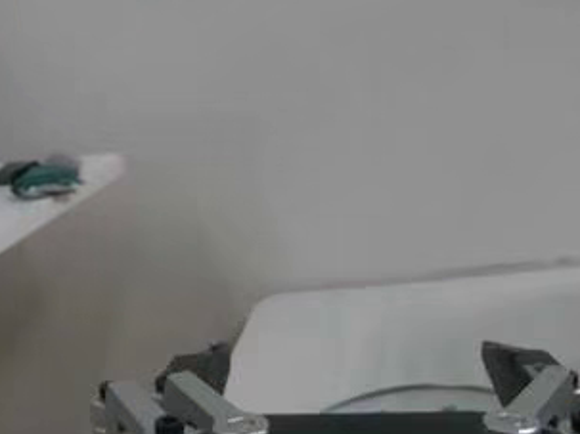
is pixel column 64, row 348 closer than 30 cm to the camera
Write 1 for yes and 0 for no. 0
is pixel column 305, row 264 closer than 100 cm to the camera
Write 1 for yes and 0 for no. 1
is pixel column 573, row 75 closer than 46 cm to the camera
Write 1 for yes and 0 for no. 0
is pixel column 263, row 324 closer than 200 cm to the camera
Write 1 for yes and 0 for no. 1
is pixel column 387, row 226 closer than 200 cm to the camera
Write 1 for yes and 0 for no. 1
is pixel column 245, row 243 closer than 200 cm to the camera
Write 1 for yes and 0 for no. 1
